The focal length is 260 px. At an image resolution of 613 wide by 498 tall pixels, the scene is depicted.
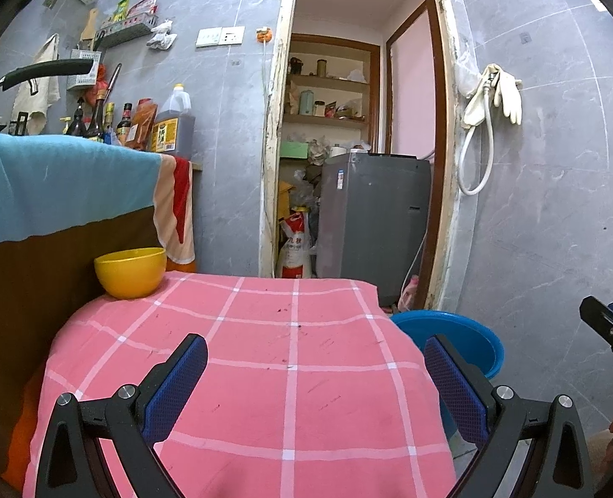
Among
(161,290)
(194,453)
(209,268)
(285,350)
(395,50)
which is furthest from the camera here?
(395,50)

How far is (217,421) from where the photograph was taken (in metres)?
0.169

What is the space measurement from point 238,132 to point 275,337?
699 mm

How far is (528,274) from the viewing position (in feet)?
2.023

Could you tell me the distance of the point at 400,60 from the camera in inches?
59.56

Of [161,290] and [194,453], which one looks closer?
[194,453]

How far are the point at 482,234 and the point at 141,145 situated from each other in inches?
48.78

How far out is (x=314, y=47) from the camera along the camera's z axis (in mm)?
1782

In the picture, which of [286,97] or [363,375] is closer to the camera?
[363,375]

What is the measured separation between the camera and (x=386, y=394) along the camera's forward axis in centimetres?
20.9

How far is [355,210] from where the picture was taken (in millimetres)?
1246

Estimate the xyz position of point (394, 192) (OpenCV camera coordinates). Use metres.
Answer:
(0.449, -0.293, 1.260)

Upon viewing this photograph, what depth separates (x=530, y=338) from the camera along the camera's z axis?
0.566 metres

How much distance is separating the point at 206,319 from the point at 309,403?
203mm

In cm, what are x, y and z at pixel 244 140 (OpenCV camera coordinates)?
(-20.3, -35.5, 77.7)

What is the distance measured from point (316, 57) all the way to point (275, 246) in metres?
1.936

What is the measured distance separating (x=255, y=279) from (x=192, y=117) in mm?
508

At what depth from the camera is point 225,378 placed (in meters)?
0.219

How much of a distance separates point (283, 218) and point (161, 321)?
59.74 inches

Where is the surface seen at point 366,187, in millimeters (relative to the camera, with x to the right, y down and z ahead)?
(295, -306, 1228)

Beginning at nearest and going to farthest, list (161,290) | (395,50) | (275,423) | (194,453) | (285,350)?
1. (194,453)
2. (275,423)
3. (285,350)
4. (161,290)
5. (395,50)

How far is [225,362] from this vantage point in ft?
0.804

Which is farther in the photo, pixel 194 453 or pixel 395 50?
pixel 395 50
